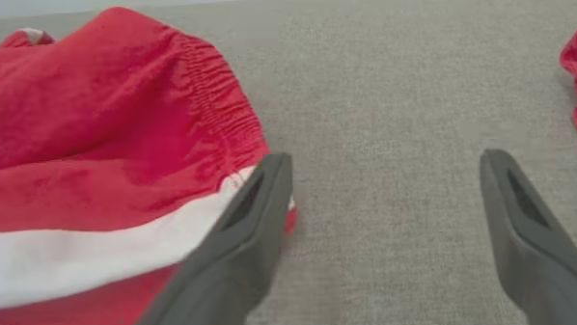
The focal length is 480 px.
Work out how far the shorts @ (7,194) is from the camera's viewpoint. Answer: 17.9 cm
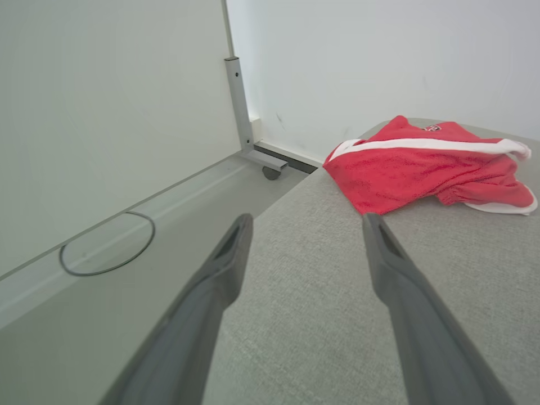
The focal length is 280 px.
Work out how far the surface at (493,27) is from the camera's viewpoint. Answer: 45.2 cm
